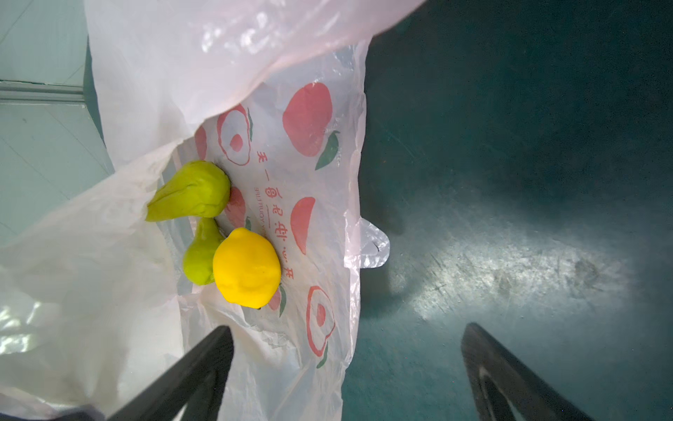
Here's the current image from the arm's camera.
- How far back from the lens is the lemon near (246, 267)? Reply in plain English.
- The camera sees the lemon near (246, 267) at a depth of 25.1 cm.
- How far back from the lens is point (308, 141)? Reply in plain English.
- The camera sees point (308, 141) at a depth of 20.8 cm.
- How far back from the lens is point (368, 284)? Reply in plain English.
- The camera sees point (368, 284) at a depth of 21.4 cm.
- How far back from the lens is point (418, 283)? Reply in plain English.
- The camera sees point (418, 283) at a depth of 18.4 cm.
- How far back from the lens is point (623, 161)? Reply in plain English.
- The camera sees point (623, 161) at a depth of 10.7 cm.
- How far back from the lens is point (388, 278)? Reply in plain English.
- The camera sees point (388, 278) at a depth of 19.9 cm.
